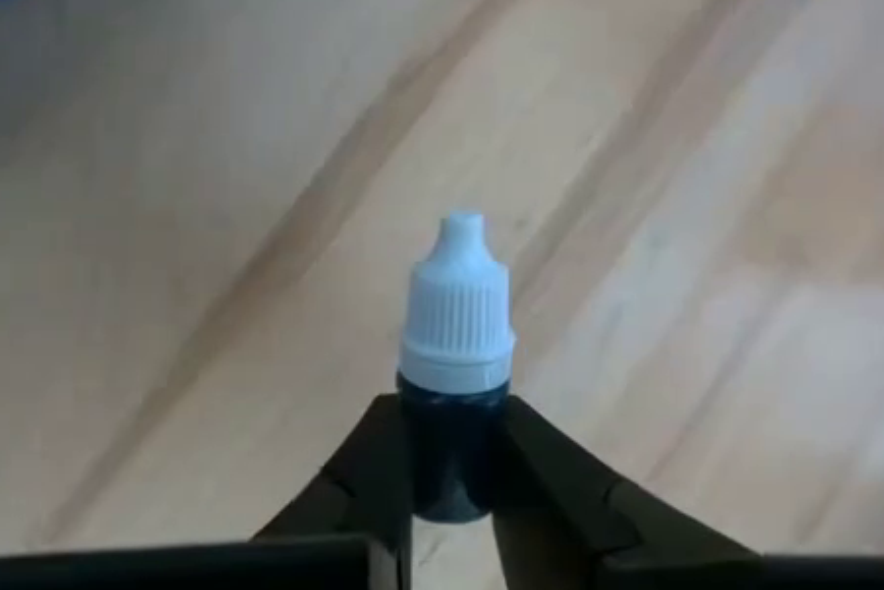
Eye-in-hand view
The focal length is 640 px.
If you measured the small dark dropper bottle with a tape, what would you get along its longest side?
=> 1.8 in
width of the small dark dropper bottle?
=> 0.6 in
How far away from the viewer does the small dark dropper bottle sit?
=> 3.6 in
